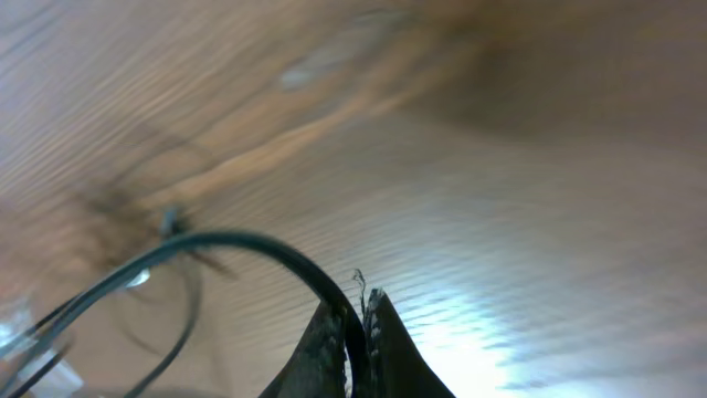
is the surface at (148,171) further away than 40 cm from cam
True or false?

false

Which is nearer to the camera, would you say: the surface at (658,248) or the surface at (463,351)?

the surface at (658,248)

What's the camera depth reading for the surface at (169,380)?

27.9 cm

What's the z-distance of the surface at (119,171) from the camera?

27.5 cm

How far from the camera would you say the surface at (91,195) is?

28.9 cm

distance the surface at (548,347) and the surface at (658,248)

6.9 cm

How much distance lies between the surface at (169,380) and the surface at (463,351), point to point?

22.9 cm

